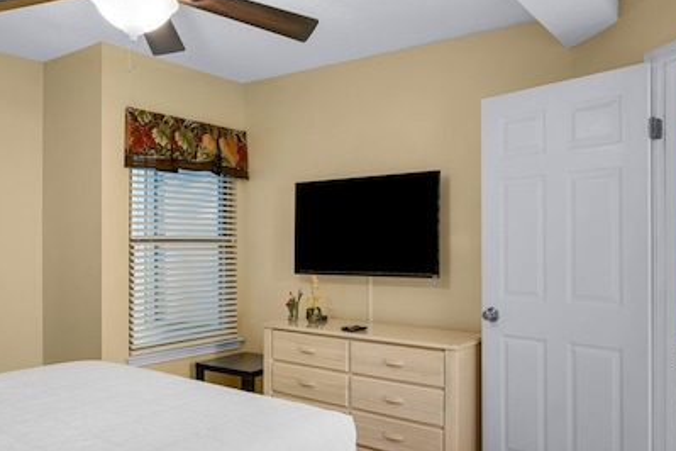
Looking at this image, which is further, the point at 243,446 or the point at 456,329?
the point at 456,329

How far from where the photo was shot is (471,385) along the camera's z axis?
3278 millimetres

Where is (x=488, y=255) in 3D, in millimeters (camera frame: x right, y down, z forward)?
(831, 167, 3232)

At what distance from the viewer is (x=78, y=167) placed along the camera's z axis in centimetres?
381

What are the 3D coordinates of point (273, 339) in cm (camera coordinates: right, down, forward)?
(-44, 77, 387)

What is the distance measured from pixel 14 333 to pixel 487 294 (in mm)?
3116

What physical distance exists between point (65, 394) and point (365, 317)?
90.0 inches

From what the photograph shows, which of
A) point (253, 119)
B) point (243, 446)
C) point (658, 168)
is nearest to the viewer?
point (243, 446)

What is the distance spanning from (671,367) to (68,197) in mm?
3634

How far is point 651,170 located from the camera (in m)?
2.64

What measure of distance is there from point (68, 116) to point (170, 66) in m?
0.78

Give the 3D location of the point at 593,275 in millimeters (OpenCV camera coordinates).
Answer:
(1217, 241, 2799)

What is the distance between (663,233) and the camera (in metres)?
2.61

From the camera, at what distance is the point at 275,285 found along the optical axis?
4534 millimetres

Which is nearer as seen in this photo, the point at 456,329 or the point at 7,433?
the point at 7,433

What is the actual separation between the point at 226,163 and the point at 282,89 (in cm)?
73

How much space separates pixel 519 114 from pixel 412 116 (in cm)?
94

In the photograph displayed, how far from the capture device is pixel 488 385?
10.5ft

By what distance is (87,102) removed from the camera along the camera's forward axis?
3.77 meters

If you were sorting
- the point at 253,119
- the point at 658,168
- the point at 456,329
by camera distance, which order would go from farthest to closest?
the point at 253,119
the point at 456,329
the point at 658,168

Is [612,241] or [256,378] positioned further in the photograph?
[256,378]

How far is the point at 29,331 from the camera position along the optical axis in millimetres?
3936

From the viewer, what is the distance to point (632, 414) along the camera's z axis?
265cm
